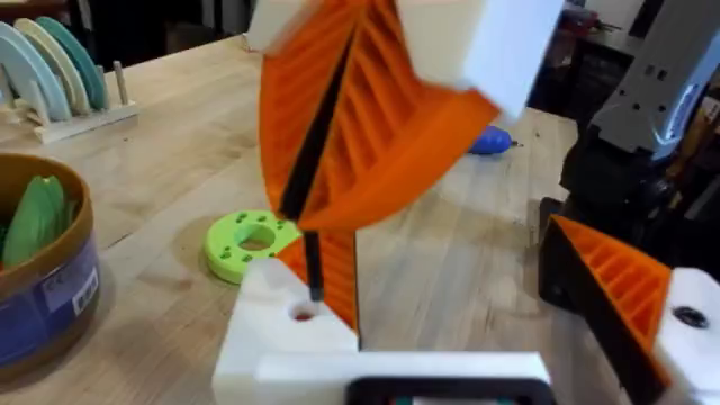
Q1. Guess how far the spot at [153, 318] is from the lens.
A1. 0.324 m

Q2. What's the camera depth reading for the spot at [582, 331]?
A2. 0.388 m

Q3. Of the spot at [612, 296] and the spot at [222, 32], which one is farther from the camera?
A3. The spot at [222, 32]

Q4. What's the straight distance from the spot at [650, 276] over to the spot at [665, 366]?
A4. 0.028 m

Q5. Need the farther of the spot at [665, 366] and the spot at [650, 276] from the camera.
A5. The spot at [650, 276]

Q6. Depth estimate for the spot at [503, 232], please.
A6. 0.499 m

